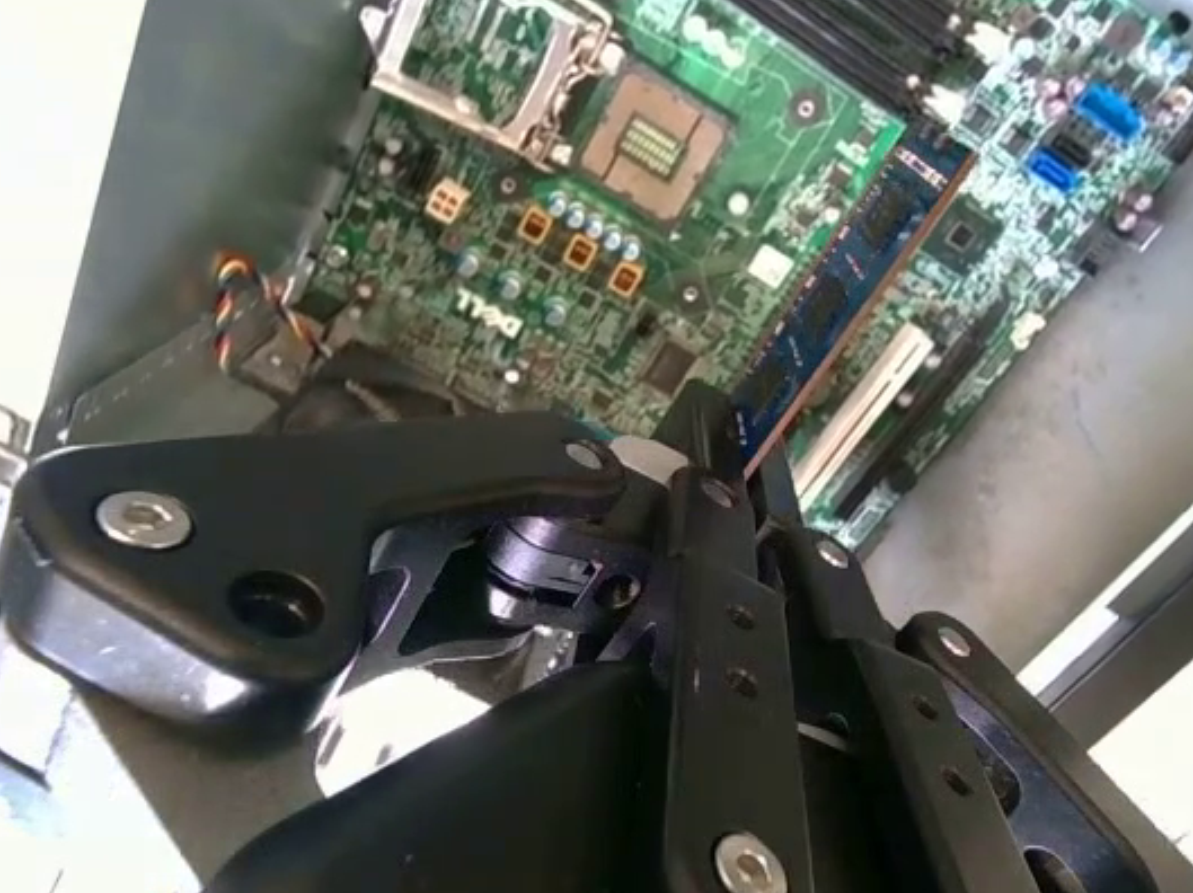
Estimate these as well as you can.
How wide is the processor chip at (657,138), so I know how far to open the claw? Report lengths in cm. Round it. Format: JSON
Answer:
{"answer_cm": 4}
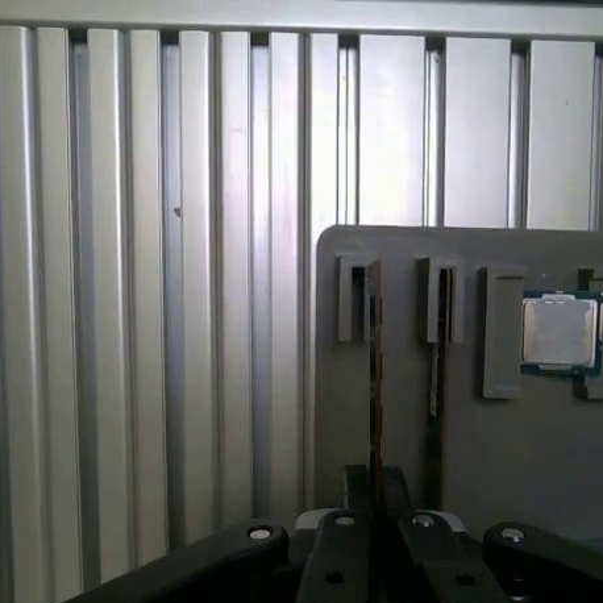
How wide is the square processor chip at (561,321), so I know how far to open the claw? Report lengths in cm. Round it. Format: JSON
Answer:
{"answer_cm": 3}
